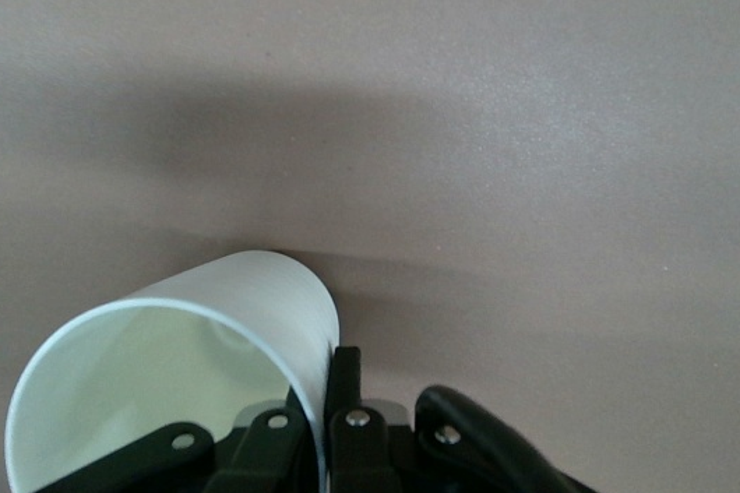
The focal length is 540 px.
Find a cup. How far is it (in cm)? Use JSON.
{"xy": [212, 342], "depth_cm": 19.5}
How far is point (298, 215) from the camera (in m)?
0.19
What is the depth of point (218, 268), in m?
0.16
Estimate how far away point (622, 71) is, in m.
0.18
